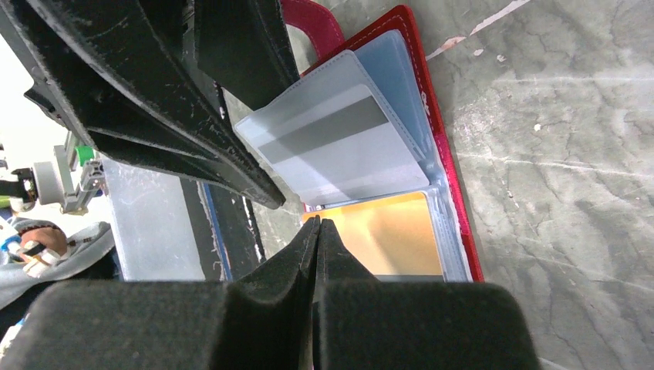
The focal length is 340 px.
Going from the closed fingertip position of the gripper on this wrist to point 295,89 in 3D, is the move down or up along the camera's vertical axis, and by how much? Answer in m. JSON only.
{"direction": "up", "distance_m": 0.059}

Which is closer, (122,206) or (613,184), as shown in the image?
(613,184)

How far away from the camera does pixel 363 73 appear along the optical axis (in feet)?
0.410

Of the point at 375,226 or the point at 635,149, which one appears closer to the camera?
the point at 635,149

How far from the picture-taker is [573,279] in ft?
0.384

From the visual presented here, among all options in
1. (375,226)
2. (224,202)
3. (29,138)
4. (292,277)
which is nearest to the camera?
(292,277)

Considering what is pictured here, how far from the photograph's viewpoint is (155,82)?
0.097 metres

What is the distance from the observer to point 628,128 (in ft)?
0.331

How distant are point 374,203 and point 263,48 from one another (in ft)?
0.272

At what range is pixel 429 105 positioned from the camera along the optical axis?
0.464 feet

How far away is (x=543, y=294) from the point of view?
0.125m

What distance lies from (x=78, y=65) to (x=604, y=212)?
6.69 inches

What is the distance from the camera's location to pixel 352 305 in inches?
1.25

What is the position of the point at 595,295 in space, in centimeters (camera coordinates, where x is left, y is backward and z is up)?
(-9.0, -11.3, -3.8)

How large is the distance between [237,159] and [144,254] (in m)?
0.484

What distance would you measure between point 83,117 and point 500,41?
0.151 m

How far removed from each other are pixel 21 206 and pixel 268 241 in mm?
919

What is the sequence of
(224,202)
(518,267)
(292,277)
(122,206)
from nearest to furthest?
(292,277) < (518,267) < (224,202) < (122,206)

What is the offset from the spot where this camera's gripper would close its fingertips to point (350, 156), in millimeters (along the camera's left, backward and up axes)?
(-14, -5, 31)

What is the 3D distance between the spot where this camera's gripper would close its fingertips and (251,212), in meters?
0.133

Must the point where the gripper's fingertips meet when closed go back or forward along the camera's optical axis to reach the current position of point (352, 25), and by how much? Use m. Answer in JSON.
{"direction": "forward", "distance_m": 0.020}

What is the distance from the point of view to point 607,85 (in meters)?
0.103

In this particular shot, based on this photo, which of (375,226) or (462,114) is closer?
(462,114)

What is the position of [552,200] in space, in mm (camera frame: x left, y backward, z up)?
(-78, -118, -6)

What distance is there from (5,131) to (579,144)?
2560 mm

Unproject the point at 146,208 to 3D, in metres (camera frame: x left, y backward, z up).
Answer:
(0.265, -0.471, -0.036)

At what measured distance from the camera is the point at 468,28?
0.130m
